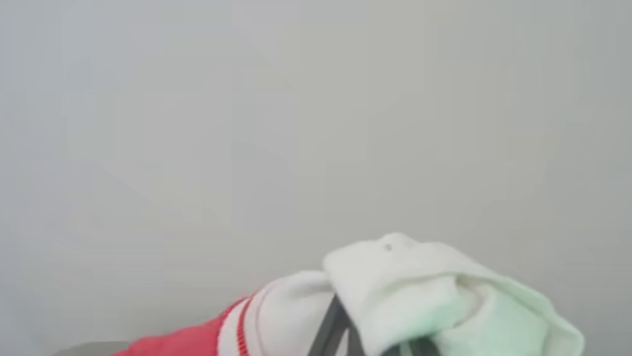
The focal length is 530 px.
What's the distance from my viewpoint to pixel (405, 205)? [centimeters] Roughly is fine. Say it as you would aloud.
Fifty-one centimetres.
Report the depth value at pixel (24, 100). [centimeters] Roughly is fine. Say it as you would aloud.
Sixty-two centimetres.
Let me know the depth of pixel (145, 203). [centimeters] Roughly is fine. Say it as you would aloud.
Sixty-three centimetres.
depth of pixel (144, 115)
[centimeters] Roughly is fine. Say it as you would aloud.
Fifty-seven centimetres.
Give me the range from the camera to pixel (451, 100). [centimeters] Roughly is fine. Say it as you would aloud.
Forty-four centimetres.
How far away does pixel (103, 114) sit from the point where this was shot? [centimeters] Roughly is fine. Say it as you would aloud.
Fifty-nine centimetres.
